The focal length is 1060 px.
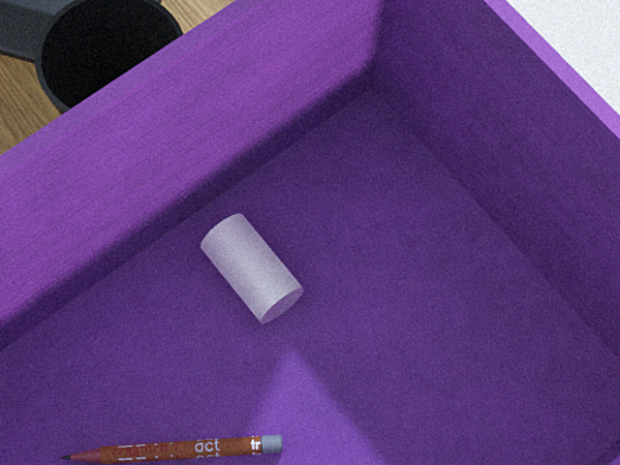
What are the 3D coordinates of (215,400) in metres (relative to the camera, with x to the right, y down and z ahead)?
(-0.051, 0.090, 0.568)

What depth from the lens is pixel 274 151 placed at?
0.612m

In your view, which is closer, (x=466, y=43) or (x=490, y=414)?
(x=466, y=43)

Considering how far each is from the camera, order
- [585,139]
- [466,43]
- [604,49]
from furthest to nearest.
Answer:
[604,49] > [466,43] > [585,139]

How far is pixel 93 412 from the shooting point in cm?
56.5

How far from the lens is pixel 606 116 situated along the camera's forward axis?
0.444 meters

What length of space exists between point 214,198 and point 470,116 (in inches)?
6.13

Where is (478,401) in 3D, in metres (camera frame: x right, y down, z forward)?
(0.091, 0.091, 0.570)

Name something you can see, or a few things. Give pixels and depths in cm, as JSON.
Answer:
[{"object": "pen", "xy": [181, 449], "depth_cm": 55.0}]

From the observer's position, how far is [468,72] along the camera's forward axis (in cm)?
51.8

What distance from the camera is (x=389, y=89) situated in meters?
0.615

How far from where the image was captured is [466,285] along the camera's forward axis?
59.3cm

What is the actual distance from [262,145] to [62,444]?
194 mm

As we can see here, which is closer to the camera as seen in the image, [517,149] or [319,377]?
[517,149]

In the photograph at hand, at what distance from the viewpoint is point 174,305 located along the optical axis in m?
0.586

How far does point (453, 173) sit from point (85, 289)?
220 mm

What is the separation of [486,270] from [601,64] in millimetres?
1217

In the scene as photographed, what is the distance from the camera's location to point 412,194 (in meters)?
0.612
